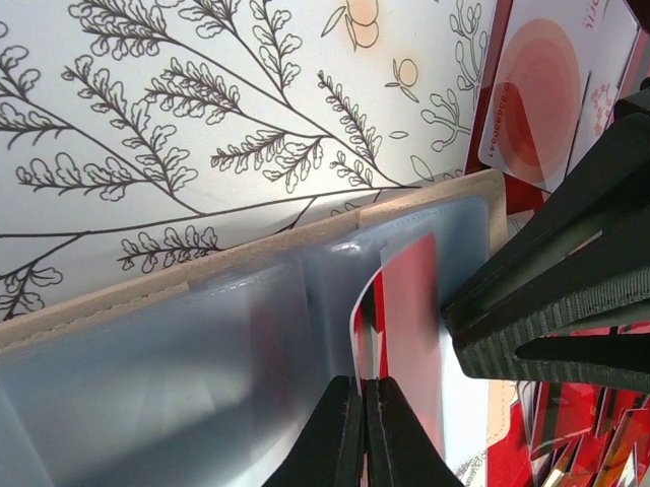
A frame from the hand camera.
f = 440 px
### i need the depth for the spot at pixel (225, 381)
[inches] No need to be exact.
4in.

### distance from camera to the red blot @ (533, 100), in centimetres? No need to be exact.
14cm.

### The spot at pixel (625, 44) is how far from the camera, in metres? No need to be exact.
0.17m.

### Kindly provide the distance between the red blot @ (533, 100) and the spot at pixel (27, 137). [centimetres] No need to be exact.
14cm.

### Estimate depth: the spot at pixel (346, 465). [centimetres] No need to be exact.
6cm.

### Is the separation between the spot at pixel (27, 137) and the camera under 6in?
Yes.

